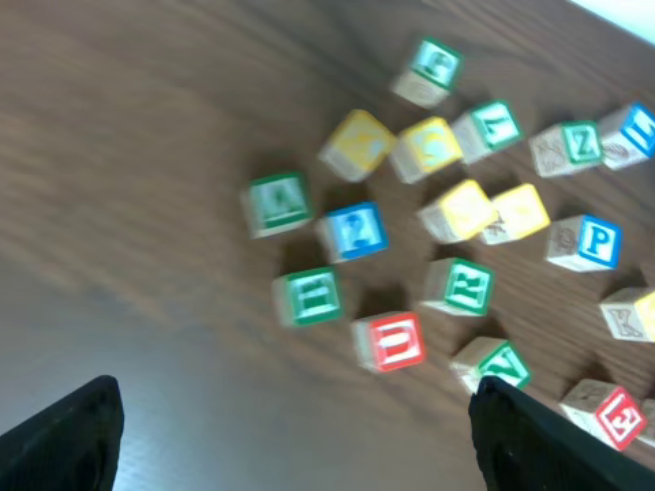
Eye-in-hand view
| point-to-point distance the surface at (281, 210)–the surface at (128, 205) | 3.8 in |
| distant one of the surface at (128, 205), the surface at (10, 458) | The surface at (128, 205) |
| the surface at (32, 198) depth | 9.9 in |
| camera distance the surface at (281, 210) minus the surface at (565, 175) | -3.5 in |
